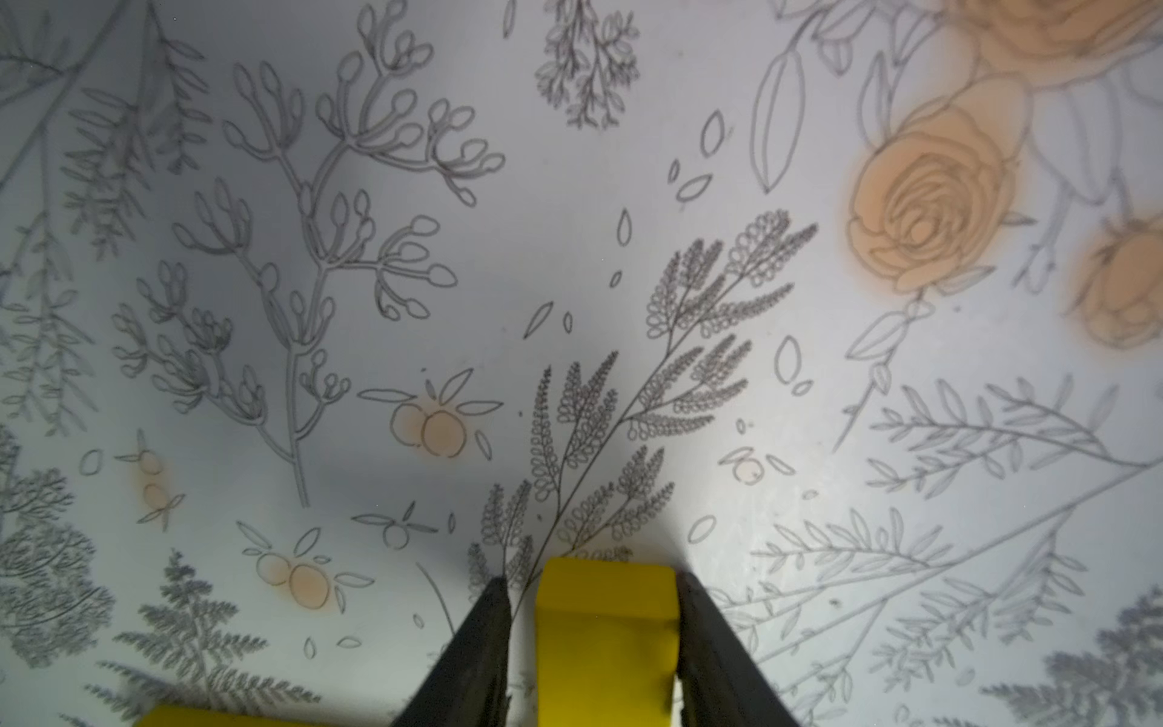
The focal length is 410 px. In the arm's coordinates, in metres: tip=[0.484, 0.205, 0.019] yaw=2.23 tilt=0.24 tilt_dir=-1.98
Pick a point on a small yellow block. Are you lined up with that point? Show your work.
Small yellow block: at (607, 607)
Going straight down, the gripper lands at: (589, 598)
Gap right in the picture ≈ 0.005 m
Gap up in the picture ≈ 0.008 m, after correcting for the viewing angle (in raw pixels, the point is below the landing spot)
Picture right, in the arm's axes = (cos(yaw), sin(yaw)) = (cos(2.23), sin(2.23)) = (-0.612, 0.790)
Picture up, in the arm's axes = (-sin(yaw), cos(yaw)) = (-0.790, -0.612)
Move = gap right × picture right + gap up × picture up = 0.005 × (-0.612, 0.790) + 0.008 × (-0.790, -0.612) = (-0.009, -0.001) m
Goal = tip + move = (0.484, 0.205) + (-0.009, -0.001) = (0.475, 0.204) m
Distance to move = √((-0.009)² + (-0.001)²) = 0.009 m
Lined up (within 0.02 m)? 0.009 < 0.02, so yes
